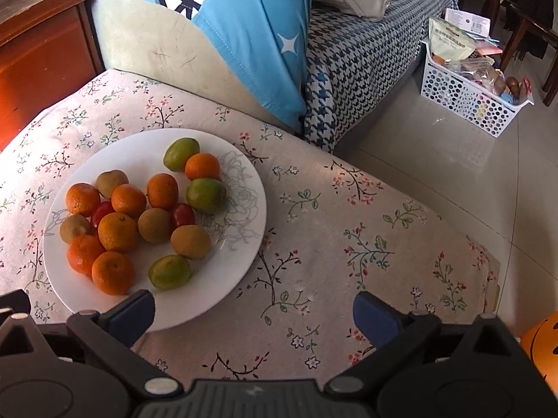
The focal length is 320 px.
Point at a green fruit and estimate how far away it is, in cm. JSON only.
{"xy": [172, 270], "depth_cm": 21.3}
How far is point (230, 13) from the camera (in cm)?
24.2
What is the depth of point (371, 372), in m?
0.059
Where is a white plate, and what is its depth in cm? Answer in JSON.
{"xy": [237, 230], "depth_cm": 24.4}
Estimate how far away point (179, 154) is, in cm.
27.0
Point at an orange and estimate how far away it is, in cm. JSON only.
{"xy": [113, 274], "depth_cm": 20.7}
